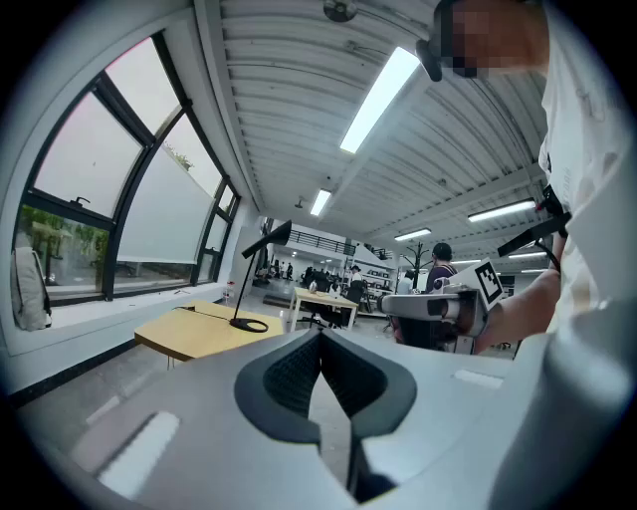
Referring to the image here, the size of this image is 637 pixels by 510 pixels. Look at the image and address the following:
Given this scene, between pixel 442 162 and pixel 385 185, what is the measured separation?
1.057 metres

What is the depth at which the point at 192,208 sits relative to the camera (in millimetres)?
1884

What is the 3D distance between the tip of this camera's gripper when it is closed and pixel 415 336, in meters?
0.174

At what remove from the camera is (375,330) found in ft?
10.795

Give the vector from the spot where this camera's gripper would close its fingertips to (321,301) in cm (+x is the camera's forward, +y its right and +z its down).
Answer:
(205.1, 6.2, 65.6)

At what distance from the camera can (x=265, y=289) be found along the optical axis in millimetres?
4686

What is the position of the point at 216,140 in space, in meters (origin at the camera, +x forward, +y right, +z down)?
(1.625, -1.457, -1.631)

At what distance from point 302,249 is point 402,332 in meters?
5.180

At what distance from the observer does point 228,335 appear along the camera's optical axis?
577 millimetres

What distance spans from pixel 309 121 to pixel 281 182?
1761 millimetres

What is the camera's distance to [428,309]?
0.525 feet

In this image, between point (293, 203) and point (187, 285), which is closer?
point (187, 285)

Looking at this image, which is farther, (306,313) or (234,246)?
(306,313)

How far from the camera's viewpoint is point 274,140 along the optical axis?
1953mm

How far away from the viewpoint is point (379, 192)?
2.727m

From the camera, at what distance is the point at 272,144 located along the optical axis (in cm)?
204.0

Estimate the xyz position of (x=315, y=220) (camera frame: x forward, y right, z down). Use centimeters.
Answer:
(483.3, -7.2, -107.3)

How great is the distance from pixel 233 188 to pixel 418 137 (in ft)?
11.635

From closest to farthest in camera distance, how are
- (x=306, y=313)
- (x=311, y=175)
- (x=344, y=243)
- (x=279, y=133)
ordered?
(x=279, y=133) → (x=311, y=175) → (x=306, y=313) → (x=344, y=243)

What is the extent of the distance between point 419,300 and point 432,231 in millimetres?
4635

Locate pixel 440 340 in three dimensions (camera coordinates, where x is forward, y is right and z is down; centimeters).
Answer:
(16.3, 17.8, 12.6)

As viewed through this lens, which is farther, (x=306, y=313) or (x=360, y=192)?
(x=306, y=313)

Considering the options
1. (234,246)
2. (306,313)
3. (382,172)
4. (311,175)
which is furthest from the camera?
(306,313)

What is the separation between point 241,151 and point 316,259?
4061mm

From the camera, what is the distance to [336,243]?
5.493 meters

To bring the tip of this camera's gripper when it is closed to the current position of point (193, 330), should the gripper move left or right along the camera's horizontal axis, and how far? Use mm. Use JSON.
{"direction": "left", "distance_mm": 541}

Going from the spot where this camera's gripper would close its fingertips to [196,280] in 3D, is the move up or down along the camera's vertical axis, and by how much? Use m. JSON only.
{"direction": "down", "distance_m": 0.431}
